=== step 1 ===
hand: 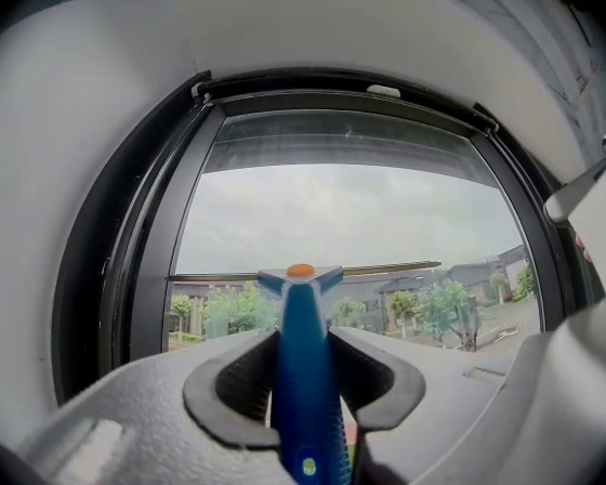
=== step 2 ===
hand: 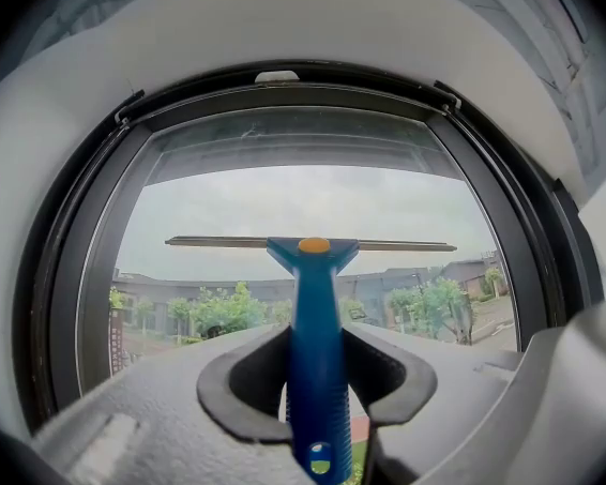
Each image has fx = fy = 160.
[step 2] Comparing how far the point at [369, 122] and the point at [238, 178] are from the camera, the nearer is the point at [238, 178].
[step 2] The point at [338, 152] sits 26.8 centimetres from the camera.
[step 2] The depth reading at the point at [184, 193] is 24.4 centimetres.
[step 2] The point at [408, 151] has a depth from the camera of 27.4 centimetres.
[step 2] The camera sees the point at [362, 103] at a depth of 30.2 centimetres.
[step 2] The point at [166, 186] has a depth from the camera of 24.8 centimetres.
